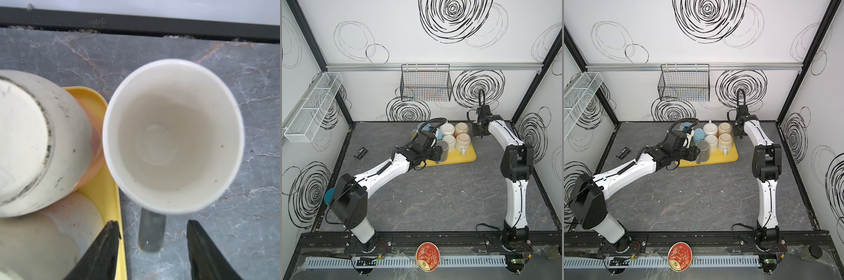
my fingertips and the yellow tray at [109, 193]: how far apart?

around 9.6 centimetres

